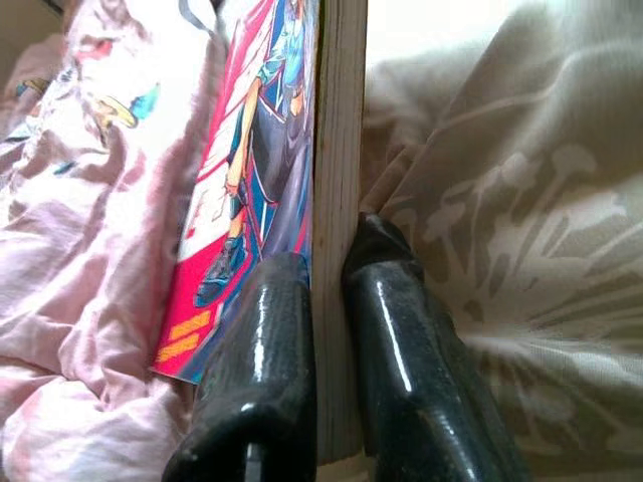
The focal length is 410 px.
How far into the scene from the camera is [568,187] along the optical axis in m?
0.095

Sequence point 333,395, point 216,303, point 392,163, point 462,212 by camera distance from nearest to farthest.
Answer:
point 333,395
point 462,212
point 392,163
point 216,303

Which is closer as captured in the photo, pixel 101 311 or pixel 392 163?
pixel 392 163

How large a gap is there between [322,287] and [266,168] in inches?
3.37

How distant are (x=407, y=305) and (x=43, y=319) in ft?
0.821

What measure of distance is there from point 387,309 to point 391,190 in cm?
7.9

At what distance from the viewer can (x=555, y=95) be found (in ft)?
0.349

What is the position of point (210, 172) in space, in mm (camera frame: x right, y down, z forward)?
(-59, -35, 220)

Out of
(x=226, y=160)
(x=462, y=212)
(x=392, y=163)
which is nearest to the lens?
(x=462, y=212)

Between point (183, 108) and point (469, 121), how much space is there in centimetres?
22.6

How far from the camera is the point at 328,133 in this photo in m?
0.084

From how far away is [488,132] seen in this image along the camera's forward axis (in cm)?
11.7

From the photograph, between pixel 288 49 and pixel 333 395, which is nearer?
pixel 333 395

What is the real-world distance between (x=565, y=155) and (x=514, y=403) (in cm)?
6.1

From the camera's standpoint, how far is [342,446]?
76mm

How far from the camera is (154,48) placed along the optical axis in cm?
42.0

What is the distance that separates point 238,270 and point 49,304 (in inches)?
6.41

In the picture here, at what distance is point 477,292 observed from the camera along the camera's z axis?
10.3 cm

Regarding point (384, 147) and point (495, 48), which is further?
point (384, 147)

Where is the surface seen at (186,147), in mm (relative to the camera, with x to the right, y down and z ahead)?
(-83, -56, 253)

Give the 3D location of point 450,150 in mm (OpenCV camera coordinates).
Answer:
(41, -27, 124)

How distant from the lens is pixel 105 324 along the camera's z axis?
204mm

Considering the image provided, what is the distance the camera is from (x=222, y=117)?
0.762 ft
